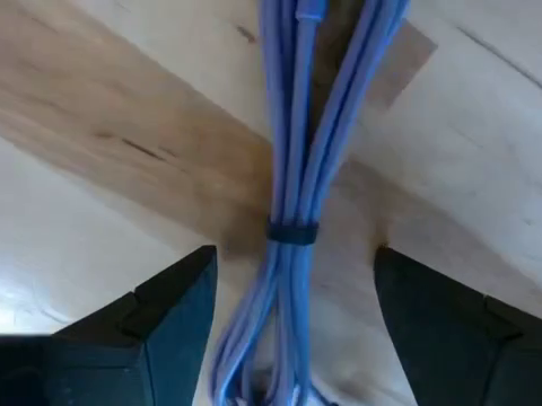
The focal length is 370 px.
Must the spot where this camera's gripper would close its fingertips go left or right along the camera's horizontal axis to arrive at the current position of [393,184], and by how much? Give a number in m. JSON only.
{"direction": "right", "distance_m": 0.026}

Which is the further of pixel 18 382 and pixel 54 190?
pixel 54 190

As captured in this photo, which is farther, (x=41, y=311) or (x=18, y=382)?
(x=41, y=311)

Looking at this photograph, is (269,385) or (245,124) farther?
(269,385)

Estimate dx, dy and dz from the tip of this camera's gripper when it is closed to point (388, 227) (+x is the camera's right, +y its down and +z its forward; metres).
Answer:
(0.026, -0.013, 0.001)

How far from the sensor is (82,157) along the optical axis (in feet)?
0.362

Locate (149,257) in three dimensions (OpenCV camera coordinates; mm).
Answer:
(-40, 18, 119)

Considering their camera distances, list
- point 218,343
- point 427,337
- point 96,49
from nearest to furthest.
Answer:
point 427,337, point 96,49, point 218,343

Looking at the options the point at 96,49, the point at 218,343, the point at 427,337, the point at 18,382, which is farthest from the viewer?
the point at 218,343

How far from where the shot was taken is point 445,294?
74mm

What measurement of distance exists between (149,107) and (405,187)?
7.7cm

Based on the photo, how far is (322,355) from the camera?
0.413ft

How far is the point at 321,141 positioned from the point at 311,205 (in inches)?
0.70

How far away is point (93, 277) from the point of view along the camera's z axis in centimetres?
12.3

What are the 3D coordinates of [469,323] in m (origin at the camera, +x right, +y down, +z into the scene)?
(0.036, 0.022, 0.066)

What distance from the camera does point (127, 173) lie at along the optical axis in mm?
111

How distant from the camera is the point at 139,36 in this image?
99 millimetres

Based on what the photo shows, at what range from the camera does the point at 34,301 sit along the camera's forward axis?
0.128m

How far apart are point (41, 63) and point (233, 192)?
0.215 ft

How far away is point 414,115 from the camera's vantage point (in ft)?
0.328

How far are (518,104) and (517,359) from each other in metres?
0.071

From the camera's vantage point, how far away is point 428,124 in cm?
10.0

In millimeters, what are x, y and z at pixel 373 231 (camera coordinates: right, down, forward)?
(31, 9, 111)

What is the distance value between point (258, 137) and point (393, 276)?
0.053 m

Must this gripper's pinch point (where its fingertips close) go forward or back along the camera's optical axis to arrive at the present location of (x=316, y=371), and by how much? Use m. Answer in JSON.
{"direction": "forward", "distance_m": 0.018}

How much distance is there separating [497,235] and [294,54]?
0.079m

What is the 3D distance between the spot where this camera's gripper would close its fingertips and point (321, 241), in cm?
1.1
